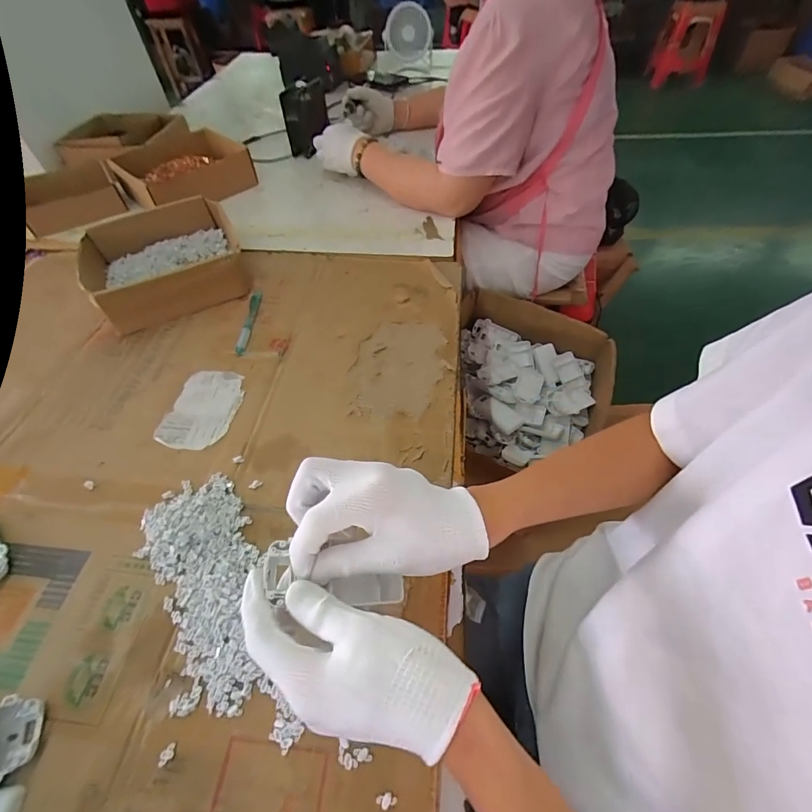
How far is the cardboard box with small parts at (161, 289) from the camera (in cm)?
64.4
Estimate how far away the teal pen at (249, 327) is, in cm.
59.6
